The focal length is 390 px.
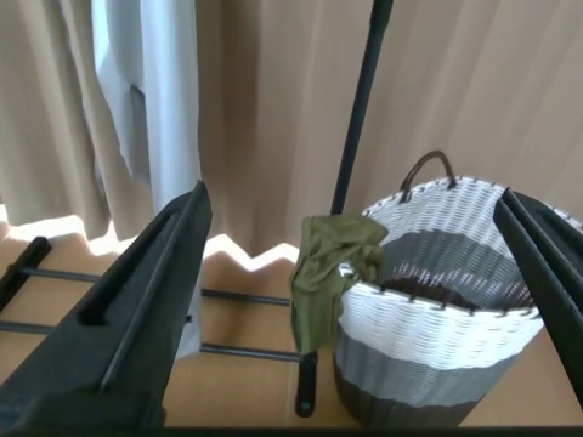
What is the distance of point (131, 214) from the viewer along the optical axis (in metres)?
1.088

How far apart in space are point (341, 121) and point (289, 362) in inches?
22.11

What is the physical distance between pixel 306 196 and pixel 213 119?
0.296 m

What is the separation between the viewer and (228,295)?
1.023 meters

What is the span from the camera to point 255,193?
3.380 ft

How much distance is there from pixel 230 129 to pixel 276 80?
0.158 m

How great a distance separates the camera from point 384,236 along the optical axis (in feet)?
1.979

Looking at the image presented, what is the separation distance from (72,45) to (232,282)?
0.626 m

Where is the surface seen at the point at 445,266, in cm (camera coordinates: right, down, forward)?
(37.3, 11.6, 92.6)

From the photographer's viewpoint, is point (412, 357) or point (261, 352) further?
point (261, 352)

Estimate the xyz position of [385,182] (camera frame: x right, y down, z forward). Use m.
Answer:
(0.246, -0.092, 1.006)

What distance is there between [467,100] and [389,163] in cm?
22.8

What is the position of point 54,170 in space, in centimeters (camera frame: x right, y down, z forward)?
(-55.9, -11.4, 99.1)

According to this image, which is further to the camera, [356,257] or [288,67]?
[288,67]

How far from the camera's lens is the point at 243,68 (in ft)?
2.722

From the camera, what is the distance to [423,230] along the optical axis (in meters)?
0.866

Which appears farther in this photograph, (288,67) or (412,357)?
(288,67)

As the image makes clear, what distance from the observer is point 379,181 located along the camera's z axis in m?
1.004

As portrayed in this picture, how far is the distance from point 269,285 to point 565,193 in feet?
2.646

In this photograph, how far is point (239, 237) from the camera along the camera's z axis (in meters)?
1.131

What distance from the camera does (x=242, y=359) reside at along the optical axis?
90.3 centimetres
